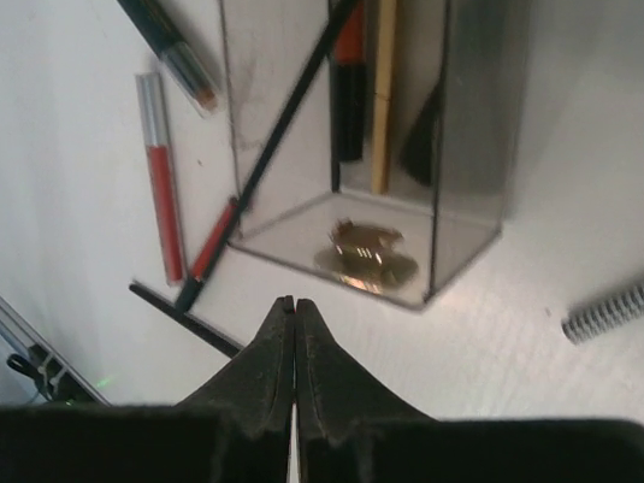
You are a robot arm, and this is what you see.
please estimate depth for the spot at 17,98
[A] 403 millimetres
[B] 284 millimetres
[A]
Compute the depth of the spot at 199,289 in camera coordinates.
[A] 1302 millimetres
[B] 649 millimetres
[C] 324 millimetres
[C]
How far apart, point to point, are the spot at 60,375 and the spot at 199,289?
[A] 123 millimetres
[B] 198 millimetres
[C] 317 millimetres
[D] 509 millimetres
[C]
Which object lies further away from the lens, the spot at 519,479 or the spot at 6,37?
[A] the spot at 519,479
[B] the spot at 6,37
[B]
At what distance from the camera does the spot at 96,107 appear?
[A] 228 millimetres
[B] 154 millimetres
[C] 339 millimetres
[C]
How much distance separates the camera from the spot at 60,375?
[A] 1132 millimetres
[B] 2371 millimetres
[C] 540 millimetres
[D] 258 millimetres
[C]
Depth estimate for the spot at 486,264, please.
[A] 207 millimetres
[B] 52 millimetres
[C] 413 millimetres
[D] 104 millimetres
[A]
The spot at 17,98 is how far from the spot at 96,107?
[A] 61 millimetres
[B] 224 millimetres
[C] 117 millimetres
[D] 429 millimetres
[C]
